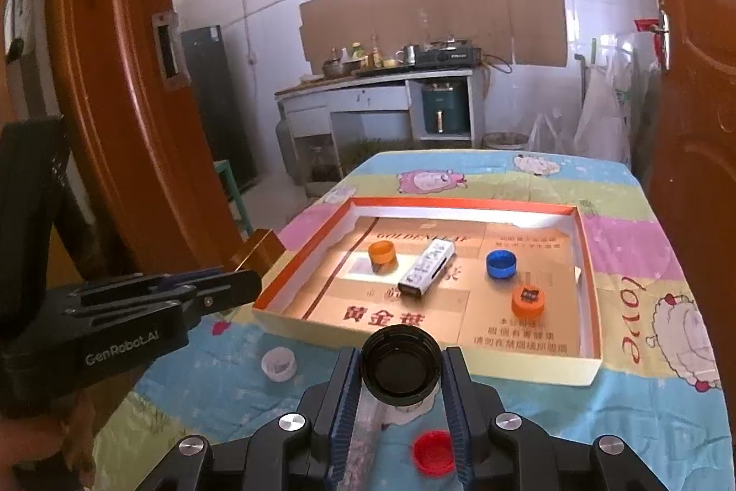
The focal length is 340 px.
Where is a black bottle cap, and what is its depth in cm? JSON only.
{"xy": [402, 368], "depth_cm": 12.2}
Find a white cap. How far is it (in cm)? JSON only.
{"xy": [279, 364], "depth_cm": 26.7}
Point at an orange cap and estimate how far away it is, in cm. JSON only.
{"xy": [382, 258], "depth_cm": 36.5}
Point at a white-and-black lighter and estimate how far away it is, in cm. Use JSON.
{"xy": [427, 269], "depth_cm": 33.1}
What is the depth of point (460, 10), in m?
1.614
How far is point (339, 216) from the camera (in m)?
0.436
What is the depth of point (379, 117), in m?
2.011
